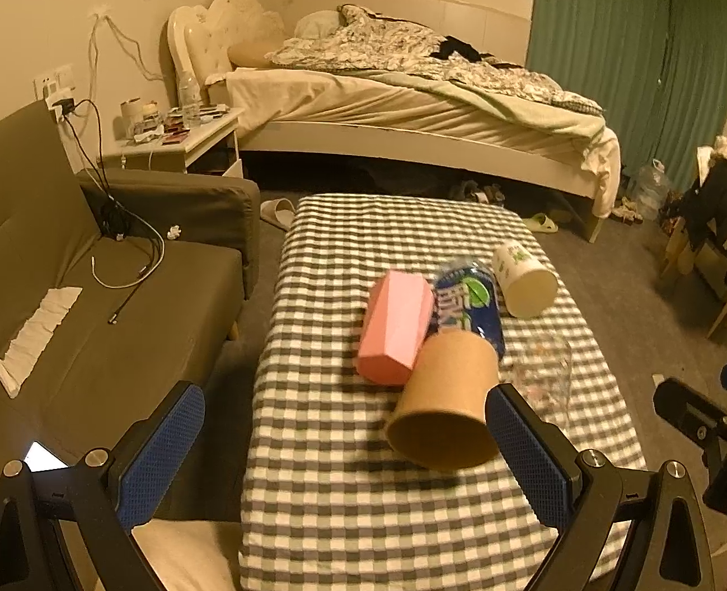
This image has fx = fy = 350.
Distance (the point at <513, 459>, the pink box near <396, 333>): 21 cm
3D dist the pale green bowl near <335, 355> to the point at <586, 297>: pale green bowl not found
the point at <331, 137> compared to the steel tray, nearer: steel tray not found
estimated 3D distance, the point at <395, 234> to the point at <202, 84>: 131 cm
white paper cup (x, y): <525, 280>
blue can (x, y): <469, 305>
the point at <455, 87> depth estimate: 119 cm
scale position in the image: not in view
